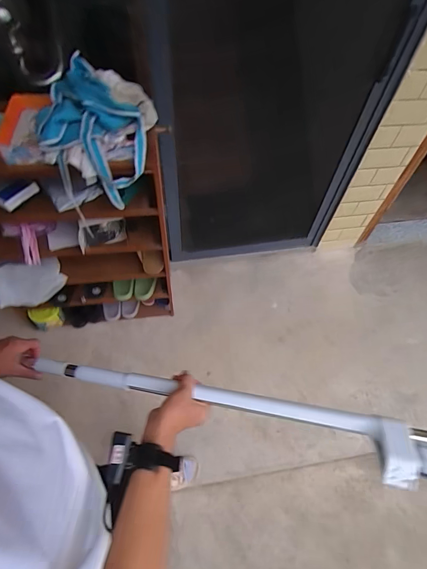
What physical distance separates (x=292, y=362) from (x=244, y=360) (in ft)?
0.81

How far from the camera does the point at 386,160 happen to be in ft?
4.84

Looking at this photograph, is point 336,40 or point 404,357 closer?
point 336,40

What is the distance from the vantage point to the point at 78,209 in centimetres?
97.0

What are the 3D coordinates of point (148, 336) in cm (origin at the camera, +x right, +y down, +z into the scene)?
(-36.1, 28.7, 181.5)

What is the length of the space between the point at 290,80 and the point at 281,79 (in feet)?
0.13

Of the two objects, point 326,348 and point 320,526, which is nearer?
point 320,526

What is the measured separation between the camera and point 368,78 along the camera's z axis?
1204 millimetres

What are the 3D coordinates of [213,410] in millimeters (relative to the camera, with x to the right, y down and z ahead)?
(1, 574, 1491)

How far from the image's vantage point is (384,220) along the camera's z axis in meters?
2.15

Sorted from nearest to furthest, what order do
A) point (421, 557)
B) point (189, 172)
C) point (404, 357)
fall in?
point (421, 557) < point (404, 357) < point (189, 172)

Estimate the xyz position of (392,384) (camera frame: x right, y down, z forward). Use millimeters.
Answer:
(870, 487, 1597)

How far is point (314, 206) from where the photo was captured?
5.982 ft

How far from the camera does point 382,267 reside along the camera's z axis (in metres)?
2.00

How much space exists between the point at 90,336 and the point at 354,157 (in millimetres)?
1612

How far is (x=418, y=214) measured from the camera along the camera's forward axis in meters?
2.20

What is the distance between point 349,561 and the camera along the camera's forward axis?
131.4 cm

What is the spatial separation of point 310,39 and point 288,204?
0.93 meters

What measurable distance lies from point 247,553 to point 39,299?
1.29 metres

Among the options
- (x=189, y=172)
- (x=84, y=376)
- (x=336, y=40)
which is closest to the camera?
(x=84, y=376)

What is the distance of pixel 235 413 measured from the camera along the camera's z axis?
1.50 metres

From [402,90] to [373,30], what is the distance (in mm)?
278

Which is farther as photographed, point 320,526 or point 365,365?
point 365,365
